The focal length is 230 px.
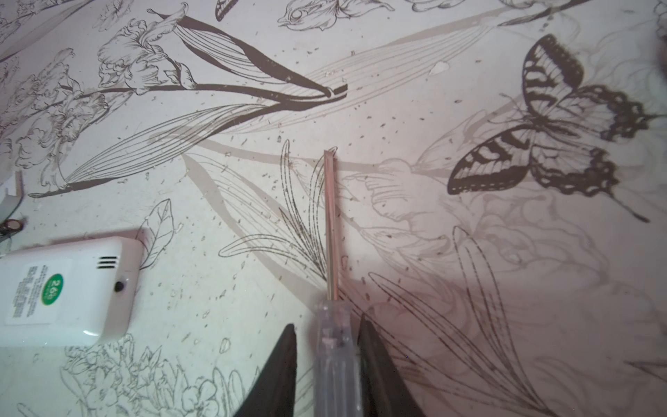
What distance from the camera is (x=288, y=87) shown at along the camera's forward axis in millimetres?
154

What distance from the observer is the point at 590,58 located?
108mm

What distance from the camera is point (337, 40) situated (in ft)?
0.51

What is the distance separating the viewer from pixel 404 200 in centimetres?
11.2

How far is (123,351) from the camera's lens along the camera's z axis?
12.7 cm

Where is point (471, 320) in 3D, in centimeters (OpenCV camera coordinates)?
(5.6, 4.3, 9.1)

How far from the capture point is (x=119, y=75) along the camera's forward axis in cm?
21.7

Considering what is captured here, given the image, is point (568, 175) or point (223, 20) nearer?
point (568, 175)

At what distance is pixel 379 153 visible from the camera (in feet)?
0.40

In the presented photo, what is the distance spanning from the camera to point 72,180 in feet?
0.61

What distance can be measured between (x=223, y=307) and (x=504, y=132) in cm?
15.7

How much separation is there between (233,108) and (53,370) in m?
0.18

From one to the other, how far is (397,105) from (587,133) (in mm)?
81

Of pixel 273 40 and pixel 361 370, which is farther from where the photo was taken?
pixel 273 40

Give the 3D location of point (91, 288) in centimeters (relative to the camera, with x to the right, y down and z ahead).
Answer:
(-12.4, 4.2, 12.3)

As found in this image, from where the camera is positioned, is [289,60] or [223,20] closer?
[289,60]

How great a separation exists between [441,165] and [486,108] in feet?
0.12

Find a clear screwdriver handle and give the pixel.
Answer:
[335, 360]
